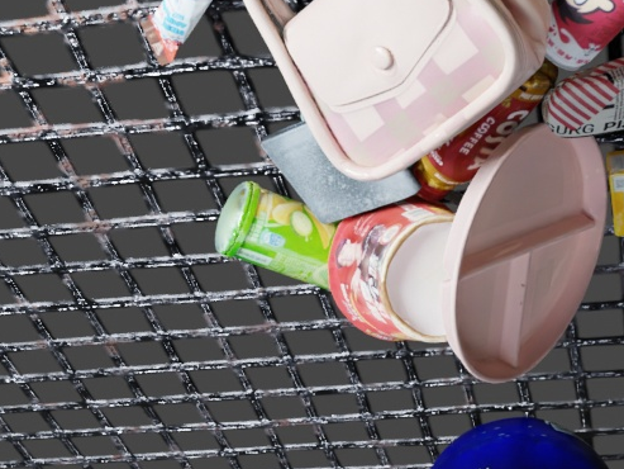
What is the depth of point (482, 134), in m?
0.938
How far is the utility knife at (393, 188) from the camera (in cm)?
103.6
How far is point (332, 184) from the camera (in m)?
0.990
